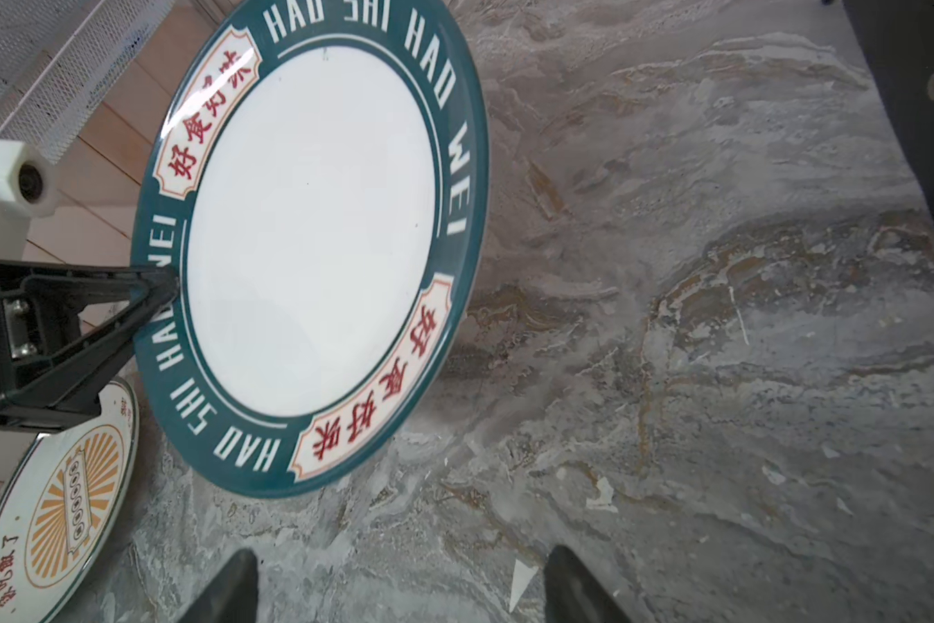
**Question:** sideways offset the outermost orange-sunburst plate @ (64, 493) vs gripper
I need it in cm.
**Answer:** 29.2 centimeters left.

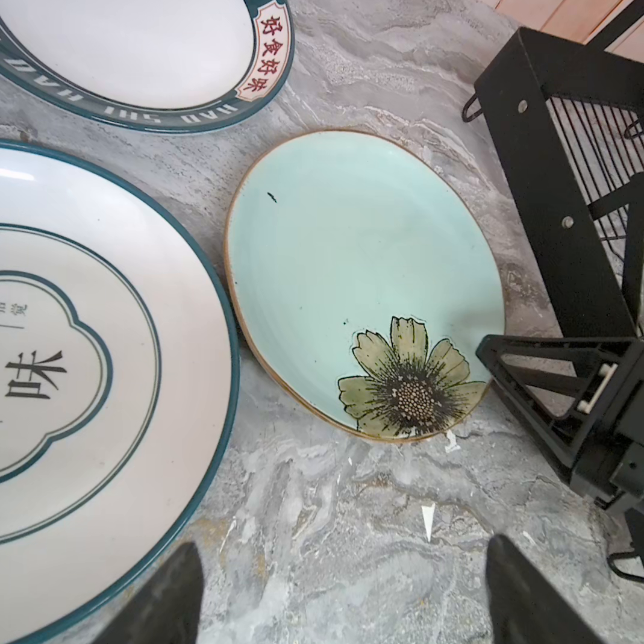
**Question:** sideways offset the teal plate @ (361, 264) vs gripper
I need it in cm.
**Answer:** 1.5 centimeters right.

